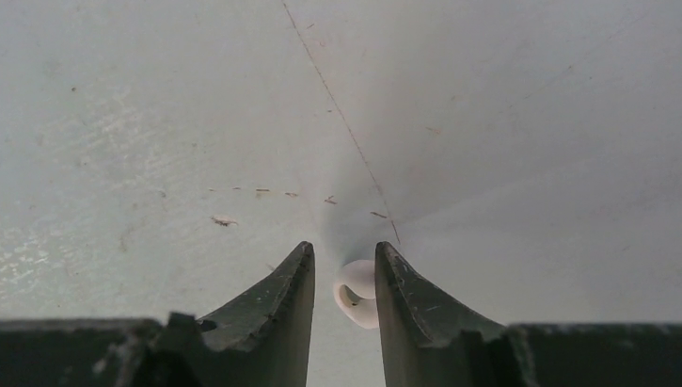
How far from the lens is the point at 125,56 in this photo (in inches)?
5.85

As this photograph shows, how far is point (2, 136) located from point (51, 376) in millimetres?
171

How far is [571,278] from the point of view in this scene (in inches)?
6.23

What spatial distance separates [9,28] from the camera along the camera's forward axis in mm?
149

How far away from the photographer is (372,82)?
0.478 feet

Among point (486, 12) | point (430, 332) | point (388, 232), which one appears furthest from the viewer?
point (388, 232)

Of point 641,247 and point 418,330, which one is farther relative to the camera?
point 641,247

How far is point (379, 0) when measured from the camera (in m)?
0.139

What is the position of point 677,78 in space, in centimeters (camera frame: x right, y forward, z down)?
(11.8, 13.9, -4.0)

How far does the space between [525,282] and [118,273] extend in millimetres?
167

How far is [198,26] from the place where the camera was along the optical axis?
14.5cm

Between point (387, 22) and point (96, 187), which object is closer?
point (387, 22)

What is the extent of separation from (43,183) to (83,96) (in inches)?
1.58

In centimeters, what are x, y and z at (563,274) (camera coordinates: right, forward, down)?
(8.8, 15.8, 3.2)

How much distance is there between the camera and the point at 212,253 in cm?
16.5

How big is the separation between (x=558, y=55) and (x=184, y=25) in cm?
13.2

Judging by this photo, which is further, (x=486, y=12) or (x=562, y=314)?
(x=562, y=314)

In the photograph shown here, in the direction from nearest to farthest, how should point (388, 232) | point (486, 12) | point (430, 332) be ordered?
point (430, 332)
point (486, 12)
point (388, 232)

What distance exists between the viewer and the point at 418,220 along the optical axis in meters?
0.156

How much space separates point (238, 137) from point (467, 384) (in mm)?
128

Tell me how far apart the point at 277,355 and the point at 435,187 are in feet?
0.325

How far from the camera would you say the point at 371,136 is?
0.492 feet

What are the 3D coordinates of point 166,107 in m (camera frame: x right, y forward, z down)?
(-0.065, 0.152, -0.032)
